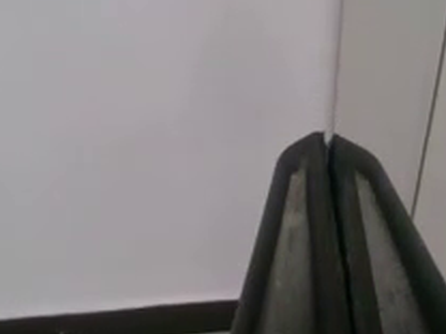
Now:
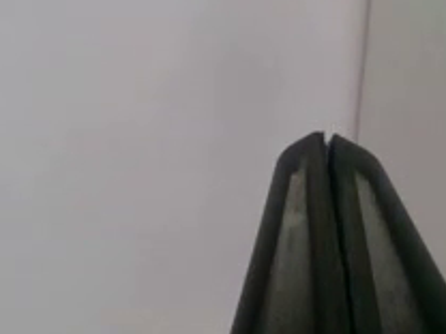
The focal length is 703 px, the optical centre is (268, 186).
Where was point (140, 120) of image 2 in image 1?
[135, 35]
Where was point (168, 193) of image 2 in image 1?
[161, 110]
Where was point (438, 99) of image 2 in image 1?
out of view
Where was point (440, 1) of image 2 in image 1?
out of view
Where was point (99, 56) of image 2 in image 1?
out of view
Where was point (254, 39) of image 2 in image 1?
out of view
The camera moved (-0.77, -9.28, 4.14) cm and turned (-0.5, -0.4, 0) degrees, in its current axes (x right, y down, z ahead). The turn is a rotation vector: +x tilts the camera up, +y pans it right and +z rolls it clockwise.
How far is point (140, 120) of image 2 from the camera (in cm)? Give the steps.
Same point in image 1: (135, 35)
Lens distortion: small
With the camera's turn undone = (135, 35) rotated by (0.5, 0.4, 0) degrees = (140, 29)
Disparity in y = 29 - 120 = -91 px
Pixels from centre = 29 - 186 = -157 px
Depth = (focal length × move down - pixels from centre × move ahead) / disparity = (703 × (-9.28) - (-157) × 4.14) / (-91) = (-6523.84 - (-649.98)) / (-91) = -5873.86 / (-91) = 64.5 cm
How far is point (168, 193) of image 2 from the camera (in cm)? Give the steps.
Same point in image 1: (161, 110)
Lens distortion: small
With the camera's turn undone = (161, 110) rotated by (0.5, 0.4, 0) degrees = (166, 104)
Disparity in y = 104 - 193 = -89 px
Pixels from centre = 104 - 186 = -82 px
Depth = (focal length × move down - pixels from centre × move ahead) / disparity = (703 × (-9.28) - (-82) × 4.14) / (-89) = (-6523.84 - (-339.48)) / (-89) = -6184.36 / (-89) = 69.5 cm
